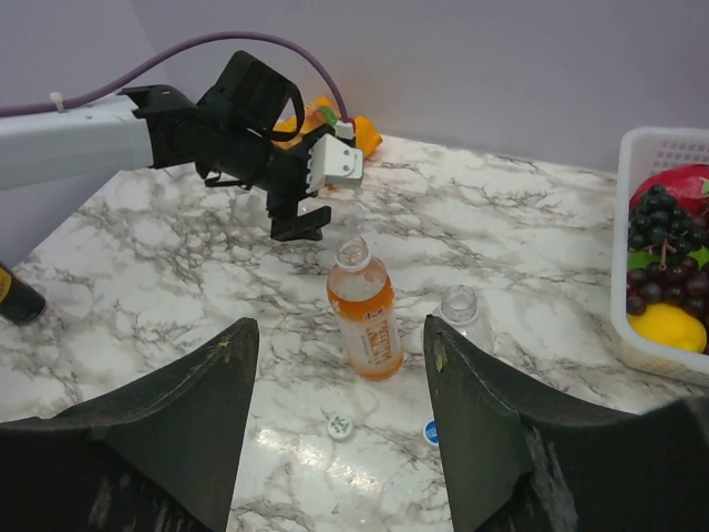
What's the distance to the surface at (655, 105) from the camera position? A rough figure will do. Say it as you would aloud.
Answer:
Five hundred eighty-one millimetres
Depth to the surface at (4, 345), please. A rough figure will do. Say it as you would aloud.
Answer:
Six hundred forty millimetres
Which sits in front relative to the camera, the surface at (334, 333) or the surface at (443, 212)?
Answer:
The surface at (334, 333)
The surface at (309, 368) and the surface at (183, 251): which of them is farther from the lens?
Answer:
The surface at (183, 251)
